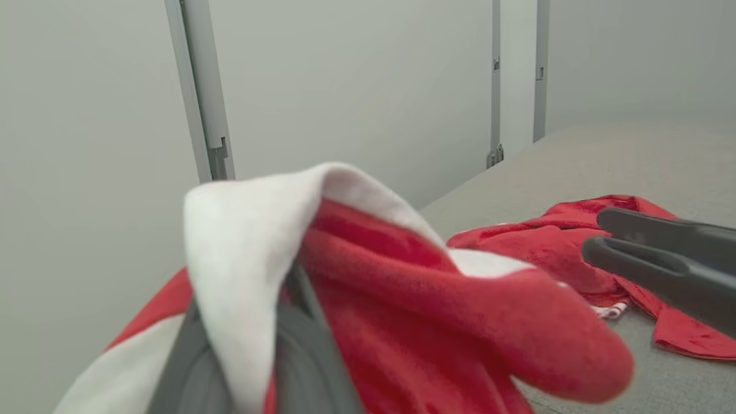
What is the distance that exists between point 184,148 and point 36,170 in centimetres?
22.1

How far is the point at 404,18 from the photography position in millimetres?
1127

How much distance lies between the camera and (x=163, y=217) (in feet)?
2.264

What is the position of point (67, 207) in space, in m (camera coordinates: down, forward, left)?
(0.000, 0.564, 0.388)

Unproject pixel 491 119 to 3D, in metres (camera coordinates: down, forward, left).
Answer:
(-0.272, 1.610, -0.377)

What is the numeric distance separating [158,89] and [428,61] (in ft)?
2.507

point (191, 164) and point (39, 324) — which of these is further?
point (191, 164)

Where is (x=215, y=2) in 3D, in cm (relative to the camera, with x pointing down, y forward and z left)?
(-31.6, 70.8, 23.0)

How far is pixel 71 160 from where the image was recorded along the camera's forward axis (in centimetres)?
56.1

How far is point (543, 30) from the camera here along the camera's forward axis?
1331mm

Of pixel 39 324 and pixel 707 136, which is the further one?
pixel 707 136

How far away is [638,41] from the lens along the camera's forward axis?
120.9 cm

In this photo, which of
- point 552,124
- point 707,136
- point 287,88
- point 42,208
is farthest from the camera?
point 552,124

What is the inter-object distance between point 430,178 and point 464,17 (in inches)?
17.25

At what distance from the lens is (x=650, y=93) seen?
1234 mm

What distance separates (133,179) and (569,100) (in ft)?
3.689

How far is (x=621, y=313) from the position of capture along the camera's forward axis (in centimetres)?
48.0

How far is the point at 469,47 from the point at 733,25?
552 mm

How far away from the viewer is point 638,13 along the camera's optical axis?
1189 millimetres

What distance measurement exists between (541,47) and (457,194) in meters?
0.736

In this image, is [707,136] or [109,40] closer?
[109,40]

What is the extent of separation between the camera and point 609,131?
107.9cm

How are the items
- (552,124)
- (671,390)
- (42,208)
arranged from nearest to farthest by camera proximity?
(671,390) < (42,208) < (552,124)
